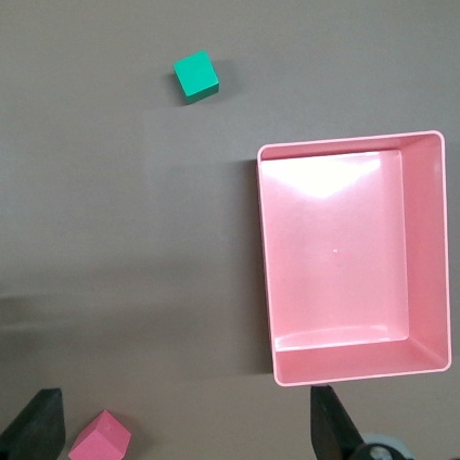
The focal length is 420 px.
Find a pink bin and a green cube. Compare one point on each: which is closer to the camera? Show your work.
Pink bin: at (354, 208), depth ≈ 63.9 cm
Green cube: at (194, 71), depth ≈ 57.1 cm
Comparison: 57.1 < 63.9
Answer: green cube
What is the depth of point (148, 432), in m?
0.673
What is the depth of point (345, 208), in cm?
63.8
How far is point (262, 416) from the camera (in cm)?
67.2
